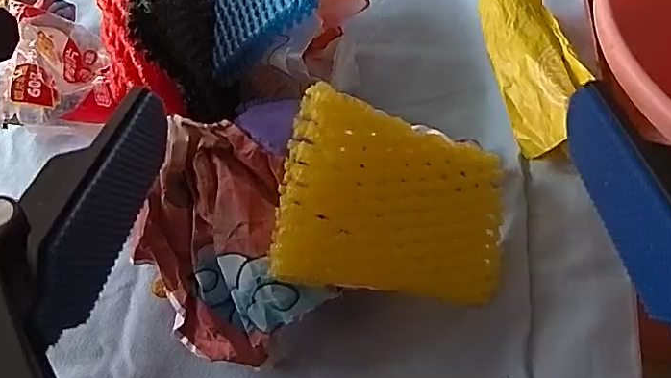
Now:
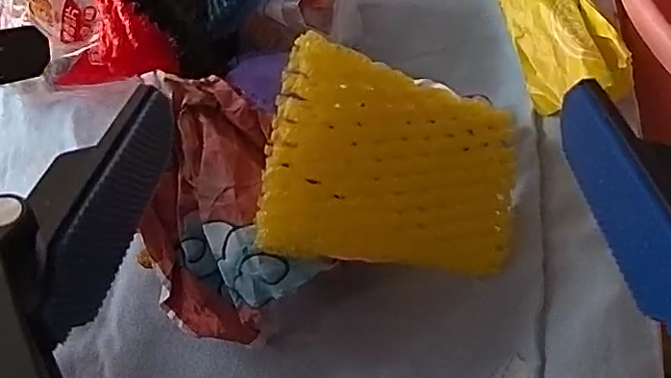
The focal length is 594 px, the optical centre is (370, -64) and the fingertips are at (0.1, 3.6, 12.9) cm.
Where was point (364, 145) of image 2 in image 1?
[367, 185]
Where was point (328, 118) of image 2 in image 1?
[335, 161]
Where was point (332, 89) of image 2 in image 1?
[338, 135]
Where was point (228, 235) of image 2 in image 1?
[242, 266]
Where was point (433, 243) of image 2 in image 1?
[429, 274]
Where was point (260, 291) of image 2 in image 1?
[272, 317]
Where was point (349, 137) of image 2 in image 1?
[354, 177]
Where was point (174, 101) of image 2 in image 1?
[190, 143]
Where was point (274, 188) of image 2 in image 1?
[287, 223]
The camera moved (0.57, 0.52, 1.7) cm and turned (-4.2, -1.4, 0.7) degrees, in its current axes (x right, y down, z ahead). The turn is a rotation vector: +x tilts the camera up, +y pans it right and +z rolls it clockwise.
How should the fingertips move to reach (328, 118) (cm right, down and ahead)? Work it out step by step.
Same point in image 1: (335, 161)
Lens distortion: small
With the camera's turn undone = (335, 161) rotated by (4.2, 1.4, -0.7) degrees = (353, 113)
Parallax in x = 353 − 328 = 25 px
Pixels from centre = 353 − 370 = -17 px
Depth = (focal length × move right − pixels from centre × move ahead) ÷ parallax = (594 × 0.57 − (-17) × 1.7) ÷ 25 = (338.58 − (-28.9)) ÷ 25 = 367.48 ÷ 25 = 14.7 cm
Right of the camera ≈ -1.1 cm
Down from the camera ≈ 4.7 cm
From the fingertips = (right, down, depth) − fingertips = (-1.1, 4.7, 14.7) − (0.1, 3.6, 12.9) = (-1.2, 1.1, 1.8) cm
Between the fingers? maybe
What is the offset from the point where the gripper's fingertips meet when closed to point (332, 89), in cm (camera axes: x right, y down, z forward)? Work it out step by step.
Same point in image 1: (338, 135)
Lens distortion: small
With the camera's turn undone = (338, 135) rotated by (4.2, 1.4, -0.7) degrees = (355, 88)
Parallax in x = 355 − 332 = 23 px
Pixels from centre = 355 − 370 = -15 px
Depth = (focal length × move right − pixels from centre × move ahead) ÷ parallax = (594 × 0.57 − (-15) × 1.7) ÷ 23 = (338.58 − (-25.5)) ÷ 23 = 364.08 ÷ 23 = 15.8 cm
Right of the camera = (x − centre x) × depth ÷ focal length = (332 − 370) × 15.8 ÷ 594 = -1.0 cm
Down from the camera = (y − centre y) × depth ÷ focal length = (89 − (-64)) × 15.8 ÷ 594 = 4.1 cm
From the fingertips = (right, down, depth) − fingertips = (-1.0, 4.1, 15.8) − (0.1, 3.6, 12.9) = (-1.1, 0.5, 2.9) cm
Between the fingers? no
